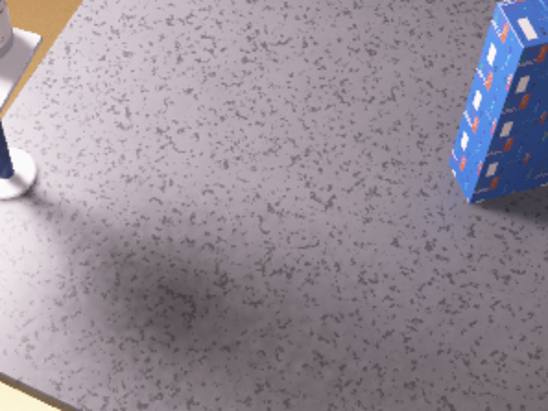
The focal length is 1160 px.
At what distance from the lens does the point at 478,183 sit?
50.45 inches

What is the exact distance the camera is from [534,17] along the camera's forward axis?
109.8 centimetres

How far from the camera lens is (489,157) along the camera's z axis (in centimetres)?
123.9

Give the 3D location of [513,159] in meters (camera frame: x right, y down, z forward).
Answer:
(0.252, -0.050, 1.259)

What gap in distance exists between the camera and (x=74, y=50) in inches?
55.48

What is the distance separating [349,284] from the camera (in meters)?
1.261

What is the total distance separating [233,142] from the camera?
1348 millimetres

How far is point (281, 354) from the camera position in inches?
47.88

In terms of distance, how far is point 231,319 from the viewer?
1234 millimetres

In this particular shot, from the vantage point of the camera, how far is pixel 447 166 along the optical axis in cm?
134.3
